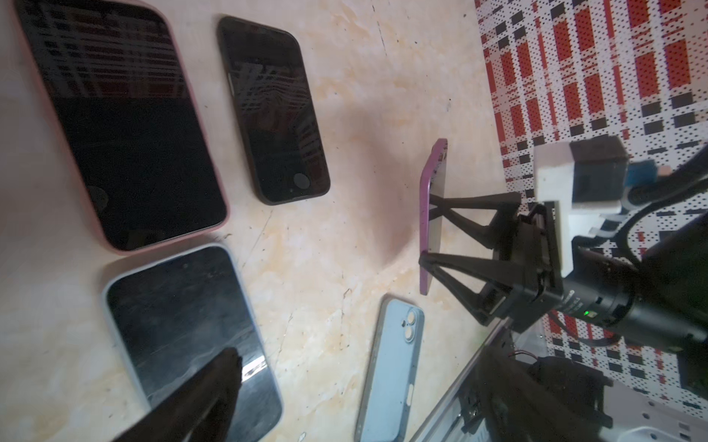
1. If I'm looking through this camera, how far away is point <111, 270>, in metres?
0.161 metres
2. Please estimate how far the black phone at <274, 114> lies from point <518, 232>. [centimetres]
24.4 centimetres
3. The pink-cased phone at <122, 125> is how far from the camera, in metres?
0.160 metres
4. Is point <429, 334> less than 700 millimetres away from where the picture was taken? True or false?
true
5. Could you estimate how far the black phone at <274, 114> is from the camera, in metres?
0.223 metres
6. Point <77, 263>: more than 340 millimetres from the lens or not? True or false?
false
